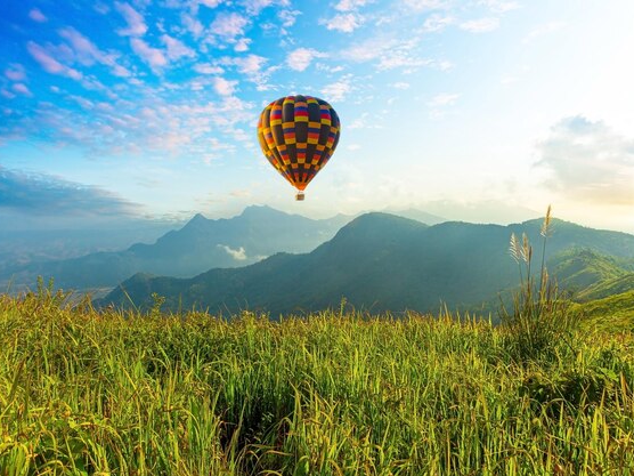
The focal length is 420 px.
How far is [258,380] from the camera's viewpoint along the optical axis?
20.4 feet

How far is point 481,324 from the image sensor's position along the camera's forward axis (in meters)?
10.9

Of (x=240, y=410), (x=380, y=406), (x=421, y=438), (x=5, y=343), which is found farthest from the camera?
(x=5, y=343)

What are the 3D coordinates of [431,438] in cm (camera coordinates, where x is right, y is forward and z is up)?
(112, 407, -196)

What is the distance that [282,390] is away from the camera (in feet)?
19.5

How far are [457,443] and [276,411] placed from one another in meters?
2.45

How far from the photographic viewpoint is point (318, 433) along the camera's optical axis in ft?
13.3

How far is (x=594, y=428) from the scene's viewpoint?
406cm

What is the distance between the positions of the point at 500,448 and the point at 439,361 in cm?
295

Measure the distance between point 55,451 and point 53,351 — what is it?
4.25 metres

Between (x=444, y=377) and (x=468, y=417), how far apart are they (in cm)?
131

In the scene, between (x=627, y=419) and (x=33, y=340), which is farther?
(x=33, y=340)

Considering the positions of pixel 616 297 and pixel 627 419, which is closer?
pixel 627 419

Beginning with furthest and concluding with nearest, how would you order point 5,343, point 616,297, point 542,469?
point 616,297 → point 5,343 → point 542,469

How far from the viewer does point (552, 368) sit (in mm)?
7087

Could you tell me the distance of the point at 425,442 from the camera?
14.5ft

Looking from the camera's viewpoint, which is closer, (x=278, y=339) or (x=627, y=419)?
(x=627, y=419)

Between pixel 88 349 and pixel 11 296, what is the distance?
488 centimetres

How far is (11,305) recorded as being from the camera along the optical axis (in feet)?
31.3

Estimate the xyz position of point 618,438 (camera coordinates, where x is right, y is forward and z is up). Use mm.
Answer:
(3031, 4133, -2015)

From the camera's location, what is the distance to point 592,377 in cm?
584

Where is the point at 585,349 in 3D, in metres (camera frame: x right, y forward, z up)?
(5.13, 7.87, -2.13)

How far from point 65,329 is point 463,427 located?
283 inches
